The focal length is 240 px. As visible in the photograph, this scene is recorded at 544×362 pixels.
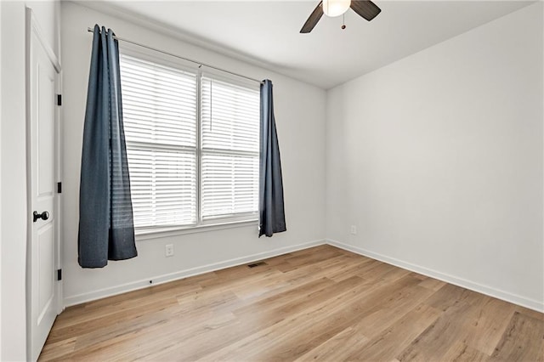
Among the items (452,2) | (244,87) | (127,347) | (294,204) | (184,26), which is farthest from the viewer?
(294,204)

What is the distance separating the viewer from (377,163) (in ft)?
11.0

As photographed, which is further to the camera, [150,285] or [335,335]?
[150,285]

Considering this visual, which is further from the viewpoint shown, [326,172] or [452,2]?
[326,172]

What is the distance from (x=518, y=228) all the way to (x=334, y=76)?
279 centimetres

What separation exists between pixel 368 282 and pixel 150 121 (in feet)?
9.53

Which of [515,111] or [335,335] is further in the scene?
[515,111]

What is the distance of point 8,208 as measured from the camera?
3.71 ft

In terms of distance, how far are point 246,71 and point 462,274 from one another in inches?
137

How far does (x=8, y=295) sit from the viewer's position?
3.68 ft

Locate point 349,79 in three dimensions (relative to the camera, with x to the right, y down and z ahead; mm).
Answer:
(1209, -1579, 3693)

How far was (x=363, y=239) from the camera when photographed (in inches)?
139

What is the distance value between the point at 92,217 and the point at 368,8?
109 inches

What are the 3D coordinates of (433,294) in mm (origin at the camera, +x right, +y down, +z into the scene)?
(1596, 1124, 2354)

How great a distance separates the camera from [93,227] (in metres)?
2.07

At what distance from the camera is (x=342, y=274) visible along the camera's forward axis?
111 inches

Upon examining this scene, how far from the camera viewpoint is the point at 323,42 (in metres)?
2.72

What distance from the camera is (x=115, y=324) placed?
6.09 ft

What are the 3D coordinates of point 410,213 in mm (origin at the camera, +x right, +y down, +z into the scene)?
(1744, 411, 2980)

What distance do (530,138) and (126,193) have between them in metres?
3.71

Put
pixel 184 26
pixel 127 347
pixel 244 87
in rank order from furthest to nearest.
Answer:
pixel 244 87 → pixel 184 26 → pixel 127 347

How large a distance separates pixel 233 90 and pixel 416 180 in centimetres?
256

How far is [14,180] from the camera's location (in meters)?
1.19
